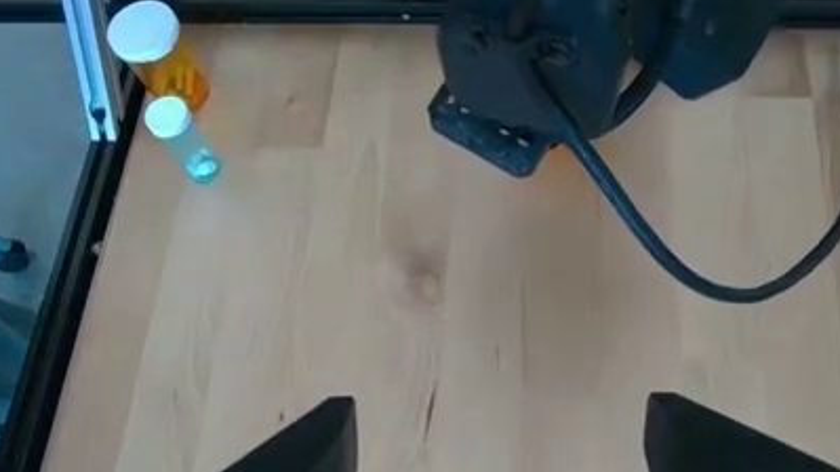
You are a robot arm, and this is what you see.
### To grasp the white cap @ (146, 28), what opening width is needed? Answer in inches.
1.8 in

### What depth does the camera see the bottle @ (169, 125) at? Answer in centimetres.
41.6 cm

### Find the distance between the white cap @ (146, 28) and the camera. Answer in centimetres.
43.5 cm

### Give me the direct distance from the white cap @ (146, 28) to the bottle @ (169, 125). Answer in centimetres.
7.5 cm

